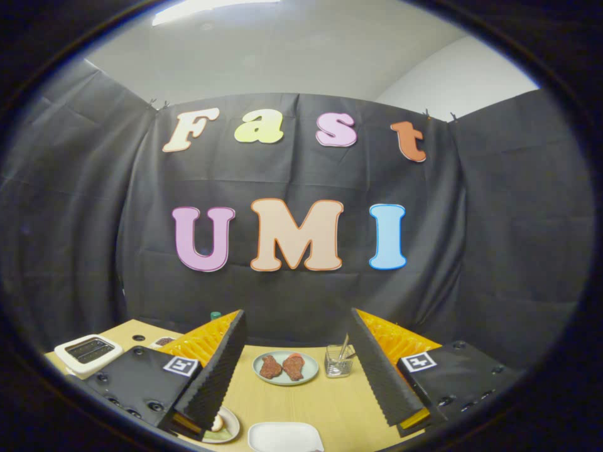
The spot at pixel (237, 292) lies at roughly 30 inches from the camera.
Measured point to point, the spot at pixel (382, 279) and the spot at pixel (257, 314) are 21 inches apart.
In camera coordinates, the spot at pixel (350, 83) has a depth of 67 inches.
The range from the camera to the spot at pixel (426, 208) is 32 inches.
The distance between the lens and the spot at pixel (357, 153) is 33 inches.
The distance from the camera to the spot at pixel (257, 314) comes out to 30 inches.
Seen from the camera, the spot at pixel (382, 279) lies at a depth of 30 inches.
